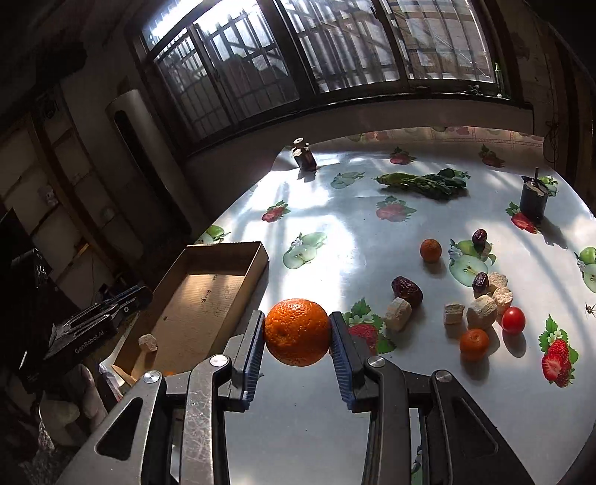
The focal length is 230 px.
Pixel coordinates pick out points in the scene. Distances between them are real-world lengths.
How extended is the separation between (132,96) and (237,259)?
1946 millimetres

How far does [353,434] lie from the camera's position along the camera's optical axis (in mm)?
162

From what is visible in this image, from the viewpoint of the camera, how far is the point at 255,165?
1.605 m

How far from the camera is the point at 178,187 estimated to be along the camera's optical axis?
176.8 cm

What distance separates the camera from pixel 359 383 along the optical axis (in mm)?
71

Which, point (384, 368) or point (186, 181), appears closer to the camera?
point (384, 368)

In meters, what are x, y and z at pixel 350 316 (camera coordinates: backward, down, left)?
(-0.264, 0.071, -0.067)

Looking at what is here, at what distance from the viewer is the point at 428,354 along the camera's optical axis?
193 mm

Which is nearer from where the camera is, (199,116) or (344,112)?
(344,112)

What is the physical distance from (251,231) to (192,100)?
1.941 m

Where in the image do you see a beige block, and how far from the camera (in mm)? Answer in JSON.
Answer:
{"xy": [398, 313], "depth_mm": 216}

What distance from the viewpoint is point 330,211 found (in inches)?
17.67

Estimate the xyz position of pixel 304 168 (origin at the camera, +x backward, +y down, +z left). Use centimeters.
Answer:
(-68.3, -28.0, -3.2)

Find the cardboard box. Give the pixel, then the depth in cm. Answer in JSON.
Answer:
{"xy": [260, 257], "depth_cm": 36.7}

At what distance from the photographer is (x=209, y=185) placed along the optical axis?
1.946 meters

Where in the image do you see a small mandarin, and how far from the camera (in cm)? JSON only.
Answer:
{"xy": [430, 249], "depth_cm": 26.1}

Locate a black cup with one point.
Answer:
(533,199)

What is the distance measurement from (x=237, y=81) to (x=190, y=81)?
50.0 centimetres

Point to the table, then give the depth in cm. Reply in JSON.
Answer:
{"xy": [372, 231], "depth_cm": 36.2}

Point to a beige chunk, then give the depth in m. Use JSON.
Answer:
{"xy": [148, 341], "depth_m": 0.307}

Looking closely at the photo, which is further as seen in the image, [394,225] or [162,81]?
[162,81]

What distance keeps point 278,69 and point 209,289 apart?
150.0 centimetres

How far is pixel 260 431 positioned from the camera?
191 mm
